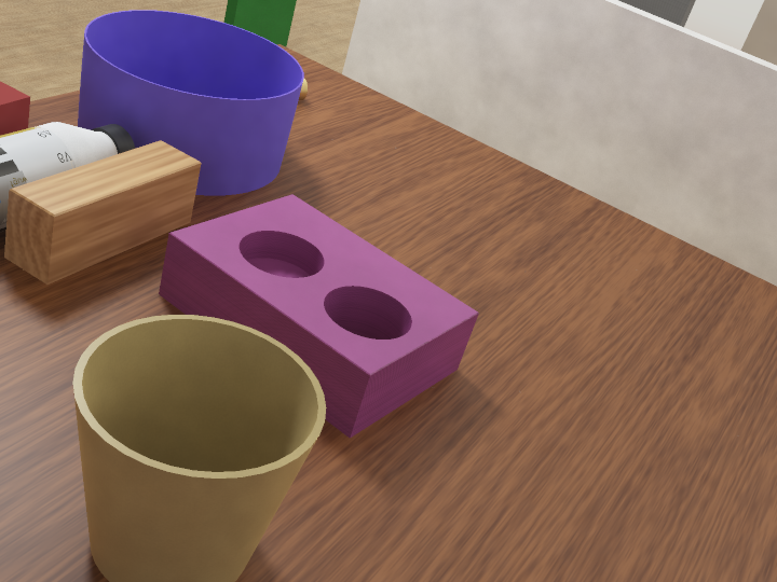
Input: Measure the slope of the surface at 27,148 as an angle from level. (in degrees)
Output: 19 degrees.
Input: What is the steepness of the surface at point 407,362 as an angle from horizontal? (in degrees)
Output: 90 degrees.
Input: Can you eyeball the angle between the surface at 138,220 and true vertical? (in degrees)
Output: 0 degrees.
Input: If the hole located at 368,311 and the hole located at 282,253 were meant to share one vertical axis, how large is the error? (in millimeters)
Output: 62 millimetres.
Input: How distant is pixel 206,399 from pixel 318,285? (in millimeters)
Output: 124 millimetres.
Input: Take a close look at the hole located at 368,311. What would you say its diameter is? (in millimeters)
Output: 47 millimetres.
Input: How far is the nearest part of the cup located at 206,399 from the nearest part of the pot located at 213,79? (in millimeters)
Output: 248 millimetres.
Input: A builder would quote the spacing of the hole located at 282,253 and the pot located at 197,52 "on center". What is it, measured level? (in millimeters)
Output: 202 millimetres.
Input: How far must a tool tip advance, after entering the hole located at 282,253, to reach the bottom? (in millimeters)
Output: 18 millimetres.
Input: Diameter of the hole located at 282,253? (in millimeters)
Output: 47 millimetres.
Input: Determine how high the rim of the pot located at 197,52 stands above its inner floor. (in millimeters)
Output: 67 millimetres.
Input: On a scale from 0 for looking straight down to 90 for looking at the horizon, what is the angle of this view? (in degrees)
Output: 59 degrees.
